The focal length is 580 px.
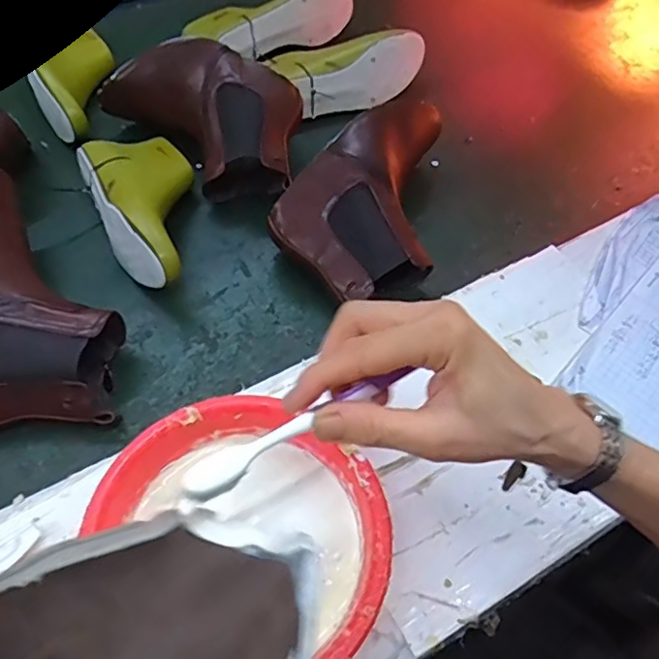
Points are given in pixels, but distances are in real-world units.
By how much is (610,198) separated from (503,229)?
151 mm

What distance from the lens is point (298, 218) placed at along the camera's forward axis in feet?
1.934

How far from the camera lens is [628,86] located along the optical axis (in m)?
0.857

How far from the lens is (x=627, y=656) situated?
46.2 centimetres

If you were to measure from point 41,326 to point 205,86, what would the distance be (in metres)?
0.336

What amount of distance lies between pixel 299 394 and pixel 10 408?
332 millimetres

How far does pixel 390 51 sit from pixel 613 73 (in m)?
0.367

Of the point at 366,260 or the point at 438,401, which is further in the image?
the point at 366,260

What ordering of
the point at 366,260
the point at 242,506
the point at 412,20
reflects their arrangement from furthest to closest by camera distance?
1. the point at 412,20
2. the point at 366,260
3. the point at 242,506

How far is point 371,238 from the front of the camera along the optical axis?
22.66 inches

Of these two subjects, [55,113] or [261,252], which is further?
[55,113]

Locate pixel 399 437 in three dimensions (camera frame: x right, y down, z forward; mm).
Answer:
(34, 53, 285)

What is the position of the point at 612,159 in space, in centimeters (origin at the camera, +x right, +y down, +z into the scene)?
(36.4, -21.8, 74.9)

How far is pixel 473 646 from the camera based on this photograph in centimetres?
45.6

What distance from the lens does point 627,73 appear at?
2.860 ft

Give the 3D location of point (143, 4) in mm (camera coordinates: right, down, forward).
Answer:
(-309, -541, 970)

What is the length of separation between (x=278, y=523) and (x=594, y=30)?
0.937 metres

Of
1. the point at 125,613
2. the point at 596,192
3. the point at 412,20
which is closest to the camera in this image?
the point at 125,613

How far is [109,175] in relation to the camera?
0.633m

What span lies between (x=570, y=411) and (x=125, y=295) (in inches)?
18.35

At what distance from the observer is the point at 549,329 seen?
55.4 cm

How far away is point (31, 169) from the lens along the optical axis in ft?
2.370

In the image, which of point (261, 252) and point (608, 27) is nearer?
point (261, 252)
